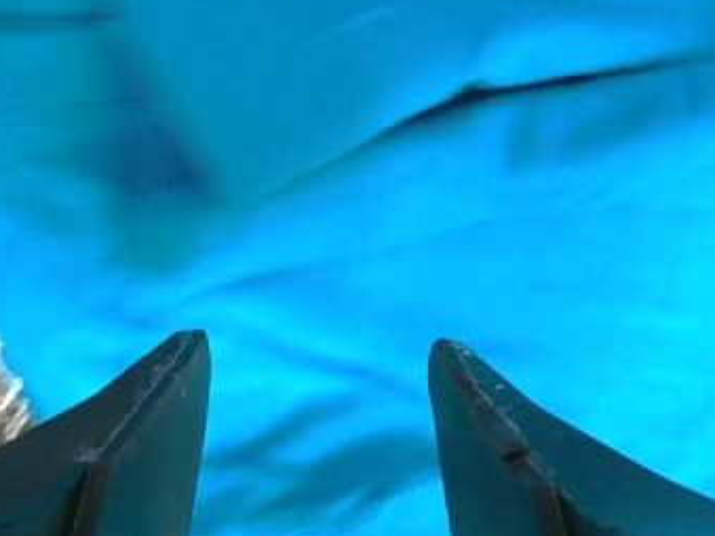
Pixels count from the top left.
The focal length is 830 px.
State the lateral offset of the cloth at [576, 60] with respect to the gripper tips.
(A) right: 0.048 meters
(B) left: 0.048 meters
(A)
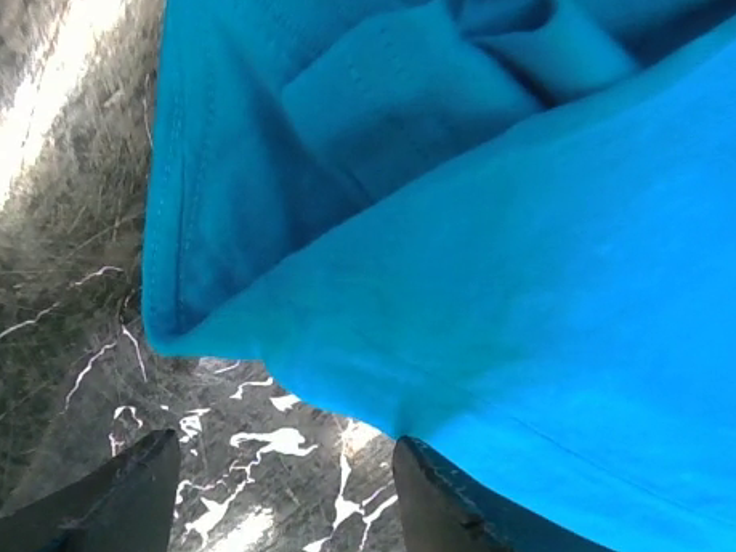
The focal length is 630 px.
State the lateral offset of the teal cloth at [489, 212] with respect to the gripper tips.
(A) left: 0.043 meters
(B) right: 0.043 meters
(B)
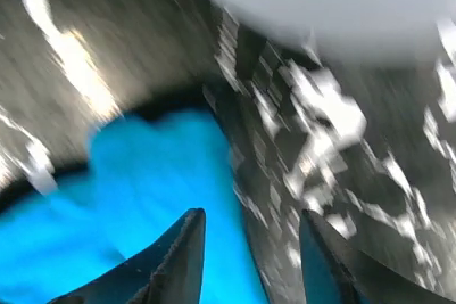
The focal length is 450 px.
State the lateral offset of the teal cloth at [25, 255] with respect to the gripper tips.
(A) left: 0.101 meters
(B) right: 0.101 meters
(A)
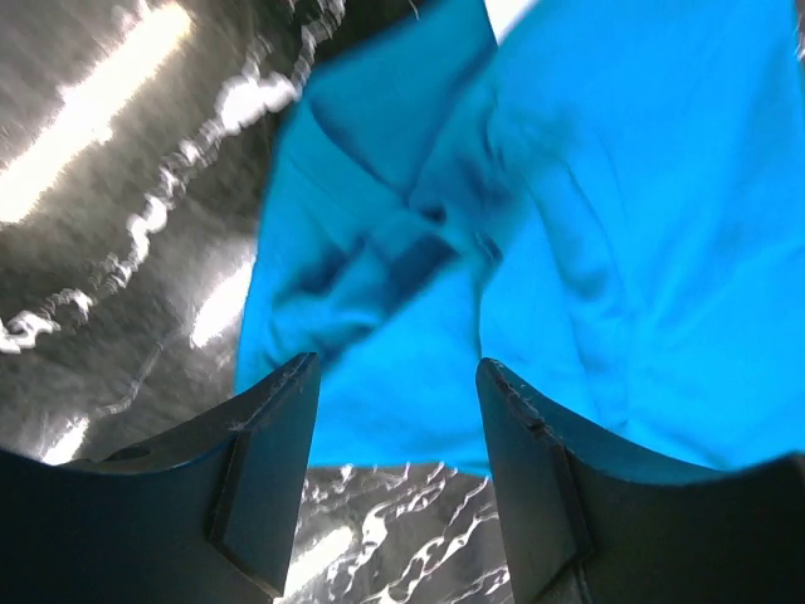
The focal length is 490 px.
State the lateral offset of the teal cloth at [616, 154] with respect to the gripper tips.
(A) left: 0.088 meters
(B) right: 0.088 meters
(B)
